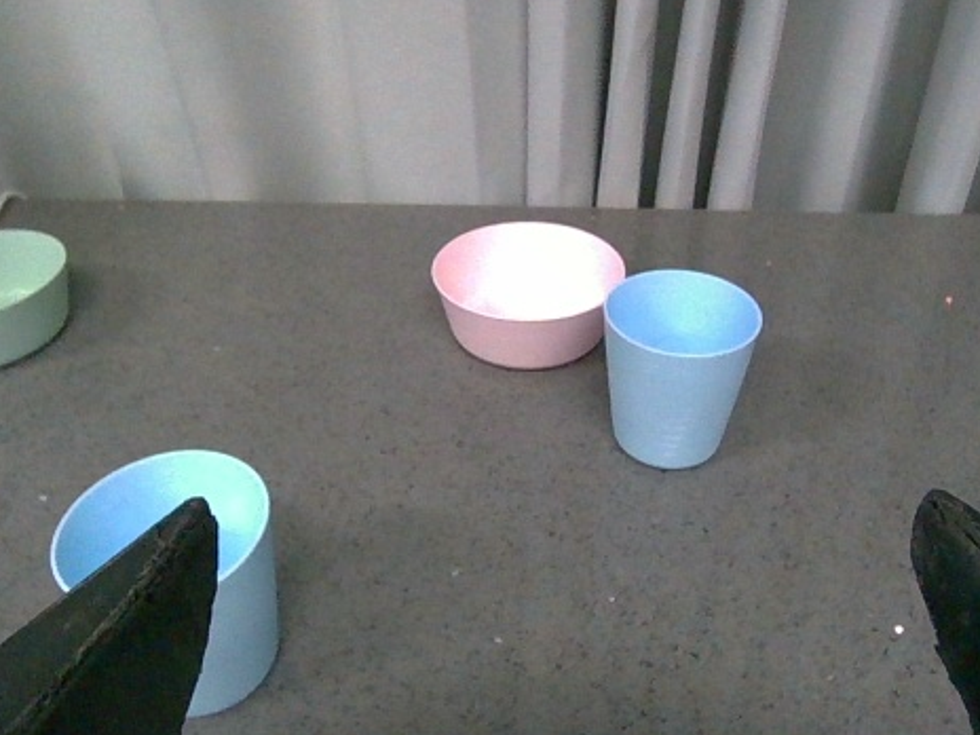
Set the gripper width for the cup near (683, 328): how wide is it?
2.6 inches.
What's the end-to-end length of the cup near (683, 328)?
4.1 inches.
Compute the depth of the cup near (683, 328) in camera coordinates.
17.9 inches.
